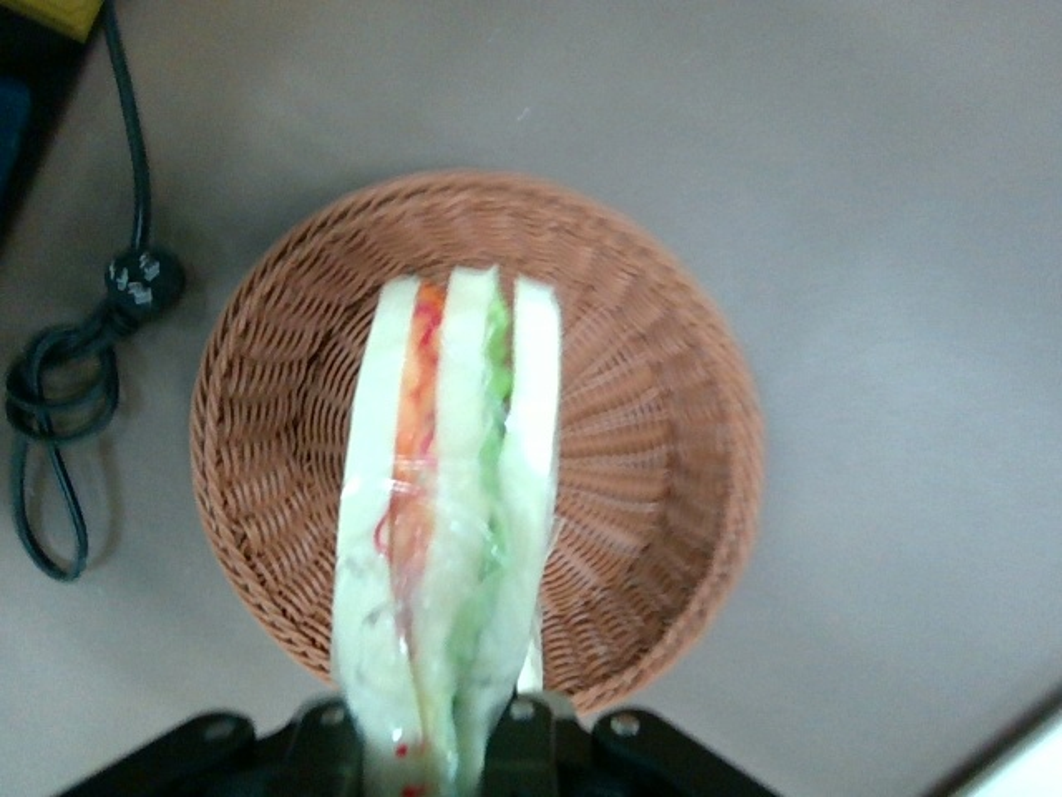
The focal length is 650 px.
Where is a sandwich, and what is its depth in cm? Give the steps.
Pixel: (443, 548)
Edge pixels: (339, 526), (551, 539)
Apparent span = √((551 − 339)² + (539 − 526)²) = 212 px
Real span ≈ 4.2 cm
Distance from the camera = focal length × real span ÷ apparent span = 650 × 4.2 ÷ 212 = 12.9 cm
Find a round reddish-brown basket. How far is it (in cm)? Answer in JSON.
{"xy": [664, 415], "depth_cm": 35.4}
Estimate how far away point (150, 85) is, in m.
0.357
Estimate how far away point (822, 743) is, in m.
0.399
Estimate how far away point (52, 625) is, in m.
0.430
